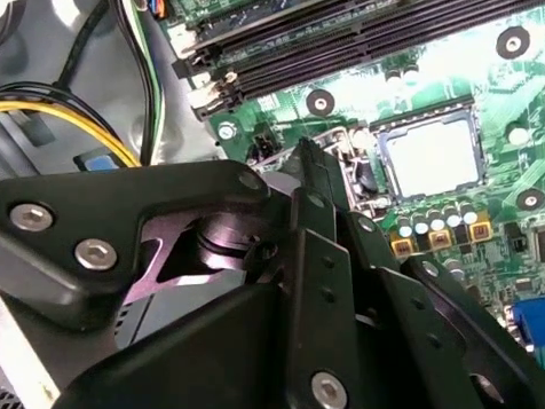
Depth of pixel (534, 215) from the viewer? roughly 20.8 cm
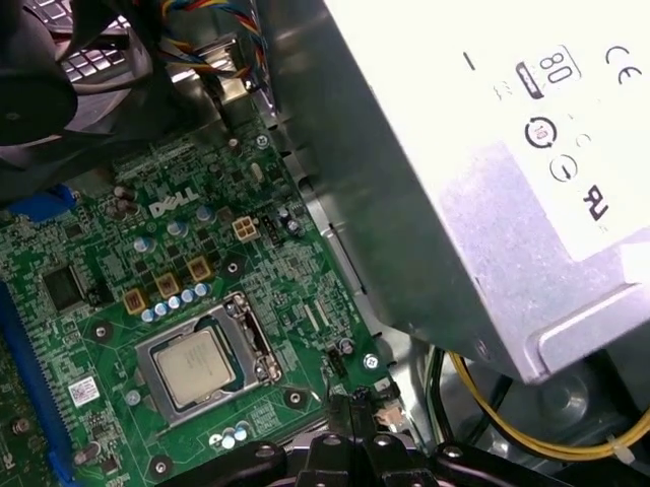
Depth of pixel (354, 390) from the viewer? roughly 20.7 cm
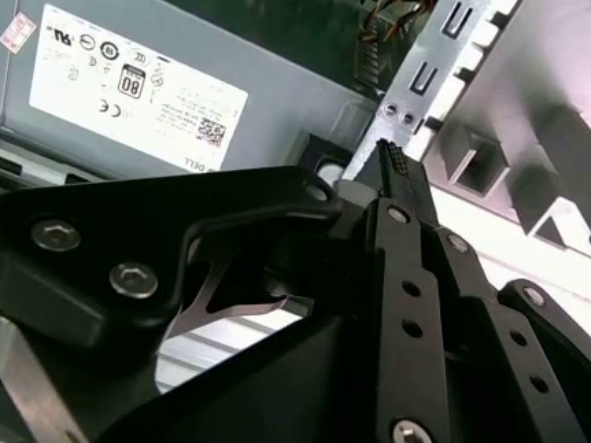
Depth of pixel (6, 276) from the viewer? roughly 7.7 cm
